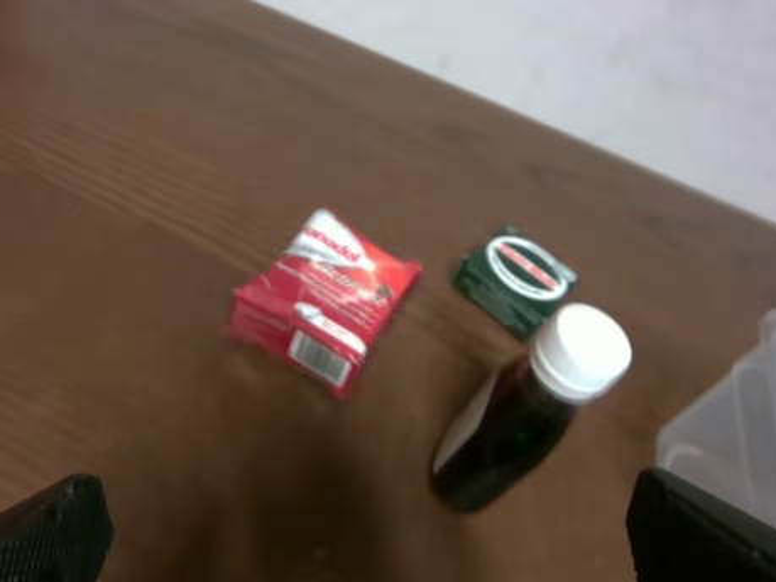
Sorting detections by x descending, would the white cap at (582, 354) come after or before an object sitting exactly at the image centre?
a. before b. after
a. before
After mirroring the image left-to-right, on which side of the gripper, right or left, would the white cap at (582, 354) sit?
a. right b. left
b. left
